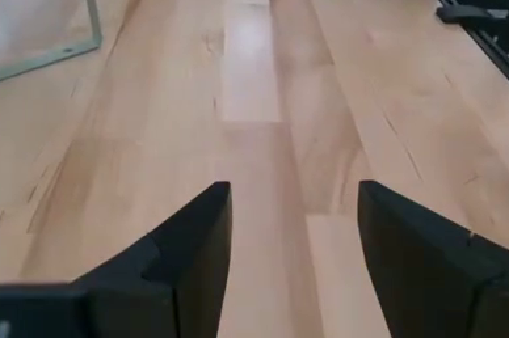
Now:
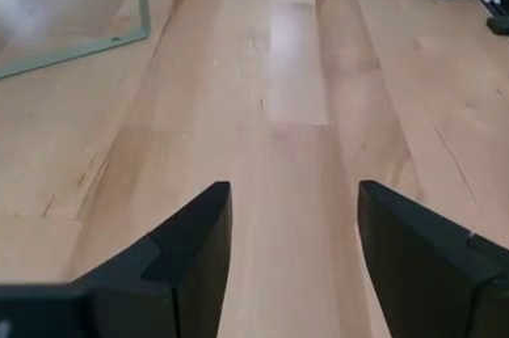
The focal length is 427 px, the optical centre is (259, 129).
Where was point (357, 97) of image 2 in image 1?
[310, 93]
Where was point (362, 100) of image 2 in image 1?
[315, 95]
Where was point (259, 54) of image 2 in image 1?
[212, 56]
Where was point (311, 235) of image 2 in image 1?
[264, 230]
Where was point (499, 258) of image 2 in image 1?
on the gripper
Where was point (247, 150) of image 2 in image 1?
[200, 151]
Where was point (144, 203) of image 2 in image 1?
[97, 211]
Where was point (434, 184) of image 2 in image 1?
[385, 171]
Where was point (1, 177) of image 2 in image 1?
out of view
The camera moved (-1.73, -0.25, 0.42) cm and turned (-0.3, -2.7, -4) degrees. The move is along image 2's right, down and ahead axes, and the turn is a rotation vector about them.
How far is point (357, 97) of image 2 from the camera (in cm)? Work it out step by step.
Same point in image 1: (310, 93)
Lens distortion: small
With the camera's turn undone = (310, 93) rotated by (0.3, 2.7, 4) degrees = (333, 95)
Disparity in x = 333 - 357 = -24 px
Pixels from centre = 333 - 259 = 74 px
Depth = (focal length * move right - pixels from centre * move ahead) / disparity = (427 * (-1.73) - 74 * 0.42) / (-24) = (-738.71 - 31.08) / (-24) = -769.79 / (-24) = 32.1 cm
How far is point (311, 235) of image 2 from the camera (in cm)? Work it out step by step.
Same point in image 1: (264, 230)
Lens distortion: small
With the camera's turn undone = (264, 230) rotated by (0.3, 2.7, 4) degrees = (277, 229)
Disparity in x = 277 - 311 = -34 px
Pixels from centre = 277 - 259 = 18 px
Depth = (focal length * move right - pixels from centre * move ahead) / disparity = (427 * (-1.73) - 18 * 0.42) / (-34) = (-738.71 - 7.56) / (-34) = -746.27 / (-34) = 21.9 cm
